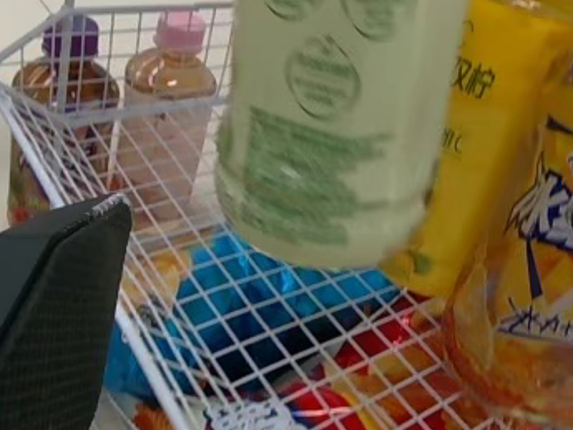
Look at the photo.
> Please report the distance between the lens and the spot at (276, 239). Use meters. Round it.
0.18 meters.
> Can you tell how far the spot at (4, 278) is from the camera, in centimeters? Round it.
7 centimeters.
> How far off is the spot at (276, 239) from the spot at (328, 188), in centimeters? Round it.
2 centimeters.
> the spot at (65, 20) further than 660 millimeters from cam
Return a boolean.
False
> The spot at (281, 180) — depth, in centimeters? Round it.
17 centimeters.
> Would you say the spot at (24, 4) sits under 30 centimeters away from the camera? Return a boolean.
False
